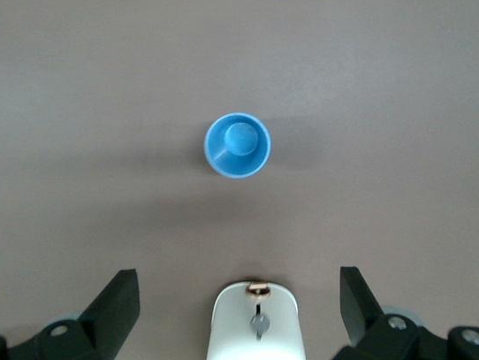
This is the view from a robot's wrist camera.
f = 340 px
Question: Please tell me if, in the camera image, the end effector must shift up or down to be aimed at the toaster at 255,325.
Answer: Down

Question: How far in front of the end effector tip, along its axis, is the toaster at 255,325?
Answer: 250 millimeters

